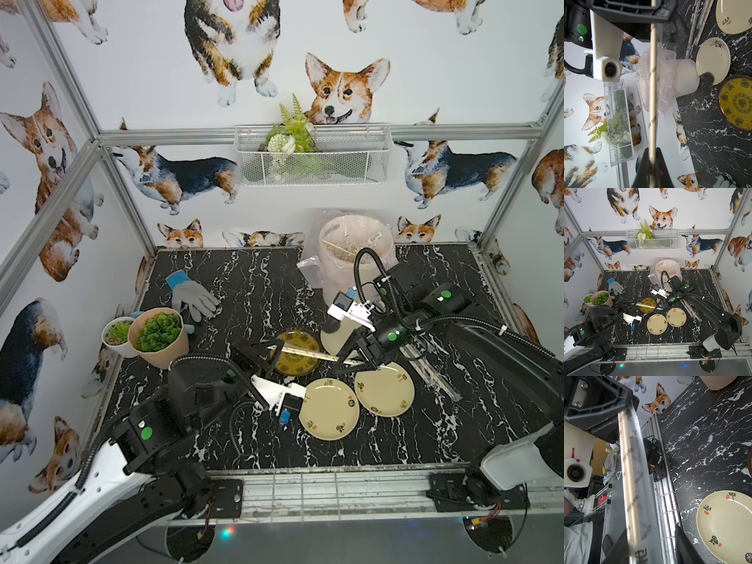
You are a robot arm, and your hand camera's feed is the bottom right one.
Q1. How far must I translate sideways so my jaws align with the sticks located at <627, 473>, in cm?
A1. 2.4 to the left

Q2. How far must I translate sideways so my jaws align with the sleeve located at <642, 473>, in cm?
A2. 1.3 to the left

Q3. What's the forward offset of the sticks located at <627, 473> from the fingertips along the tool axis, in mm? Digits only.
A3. 10

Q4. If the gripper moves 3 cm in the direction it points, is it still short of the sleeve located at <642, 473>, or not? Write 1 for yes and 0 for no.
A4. 0

